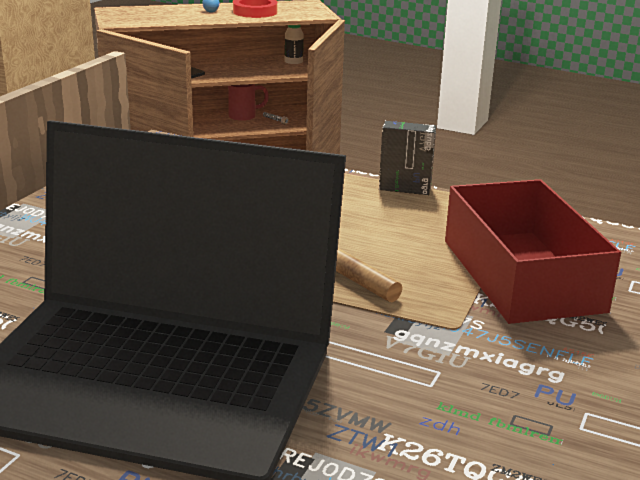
In the real scene, pixel (19, 288) and the laptop at (176, 300) are separated by 21 centimeters, point to point.
Straight-line distance, the box at (407, 157) to the bin at (531, 236): 21 centimeters.
Seen from the camera, the bin at (531, 236) lies further off than the laptop at (176, 300) by about 22 centimeters.
In camera coordinates, the box at (407, 157) has a depth of 130 centimeters.
The camera sees pixel (428, 303) at a depth of 105 centimeters.
Out of pixel (328, 338) and pixel (542, 224), the one further from the camera is pixel (542, 224).
Relative to the camera, pixel (251, 73) sits at a depth of 224 centimeters.
